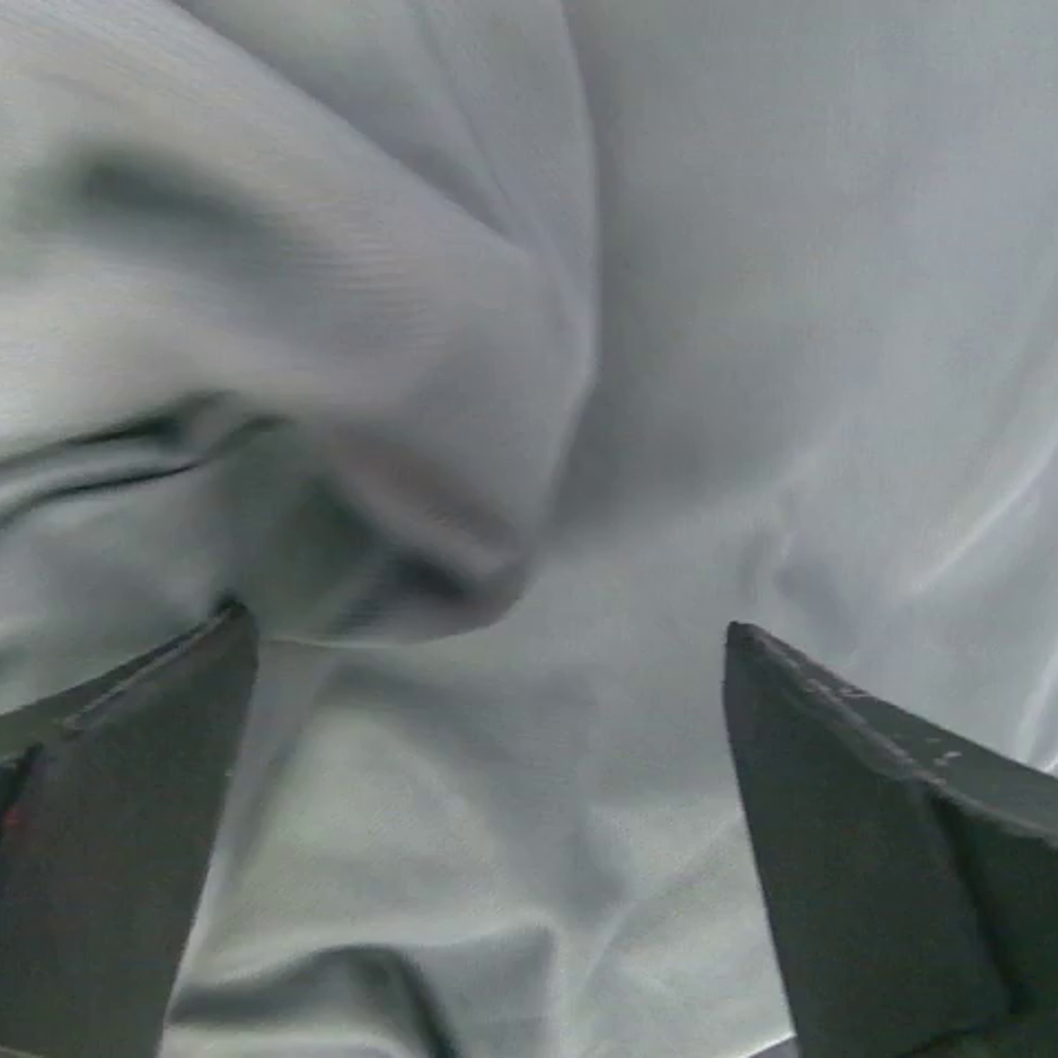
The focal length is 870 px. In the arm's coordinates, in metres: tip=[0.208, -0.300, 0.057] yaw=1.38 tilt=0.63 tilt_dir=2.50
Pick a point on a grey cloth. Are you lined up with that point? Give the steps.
Grey cloth: at (948, 214)
Spot straight below the gripper: (459, 591)
Error right in the image ≈ 0.119 m
Error up in the image ≈ 0.073 m
Image right, in the arm's axes = (cos(yaw), sin(yaw)) = (cos(1.38), sin(1.38)) = (0.190, 0.982)
Image up, in the arm's axes = (-sin(yaw), cos(yaw)) = (-0.982, 0.190)
Move = error right × image right + error up × image up = 0.119 × (0.190, 0.982) + 0.073 × (-0.982, 0.190) = (-0.049, 0.131) m
Target = tip + move = (0.208, -0.300) + (-0.049, 0.131) = (0.159, -0.169) m
Distance to move = √((-0.049)² + 0.131²) = 0.140 m
Lined up (within 0.02 m)? 0.140 ≥ 0.02, so no
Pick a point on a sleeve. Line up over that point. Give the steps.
Sleeve: at (263, 263)
Spot straight below the gripper: (459, 591)
Error right in the image ≈ -0.032 m
Error up in the image ≈ 0.062 m
Image right, in the arm's axes = (cos(yaw), sin(yaw)) = (cos(1.38), sin(1.38)) = (0.190, 0.982)
Image up, in the arm's axes = (-sin(yaw), cos(yaw)) = (-0.982, 0.190)
Move = error right × image right + error up × image up = -0.032 × (0.190, 0.982) + 0.062 × (-0.982, 0.190) = (-0.067, -0.020) m
Target = tip + move = (0.208, -0.300) + (-0.067, -0.020) = (0.141, -0.320) m
Distance to move = √((-0.067)² + (-0.020)²) = 0.070 m
Lined up to begin with (within 0.02 m)? 0.070 ≥ 0.02, so no
